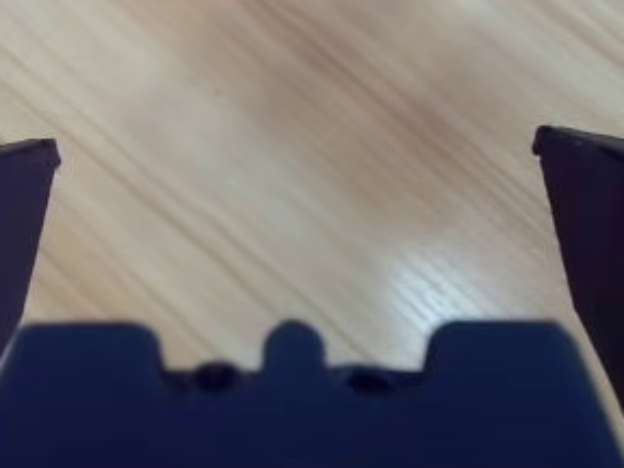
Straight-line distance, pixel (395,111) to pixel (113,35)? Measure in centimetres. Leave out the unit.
11.2
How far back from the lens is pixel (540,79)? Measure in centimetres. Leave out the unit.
22.9
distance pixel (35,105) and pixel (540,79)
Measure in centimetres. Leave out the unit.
19.0
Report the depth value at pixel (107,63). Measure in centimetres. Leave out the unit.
24.1
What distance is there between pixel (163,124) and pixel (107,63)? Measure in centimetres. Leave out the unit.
3.3
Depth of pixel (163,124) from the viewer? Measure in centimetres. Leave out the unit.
24.1
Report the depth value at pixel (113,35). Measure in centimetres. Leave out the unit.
24.0
